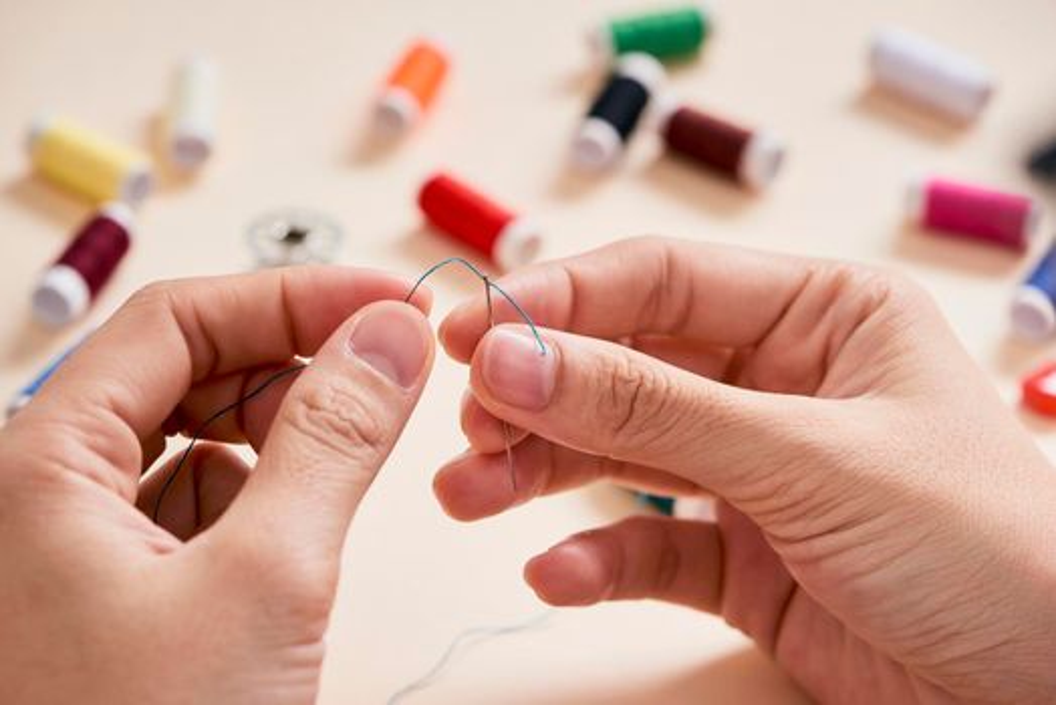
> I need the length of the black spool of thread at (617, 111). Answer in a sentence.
The length of the black spool of thread at (617, 111) is about 3.8 cm.
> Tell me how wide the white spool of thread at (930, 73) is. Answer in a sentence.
The real width of the white spool of thread at (930, 73) is roughly 1.9 cm.
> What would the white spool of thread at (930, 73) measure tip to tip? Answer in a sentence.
Lengthwise, the white spool of thread at (930, 73) comes in at around 3.9 cm.
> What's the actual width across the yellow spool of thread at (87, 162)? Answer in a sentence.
The real-world width of the yellow spool of thread at (87, 162) is close to 1.7 cm.
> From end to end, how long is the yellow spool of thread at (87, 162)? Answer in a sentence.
The estimated length of the yellow spool of thread at (87, 162) is 3.7 cm.
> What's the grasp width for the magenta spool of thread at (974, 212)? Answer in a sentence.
Measured across, the magenta spool of thread at (974, 212) comes to 1.5 cm.
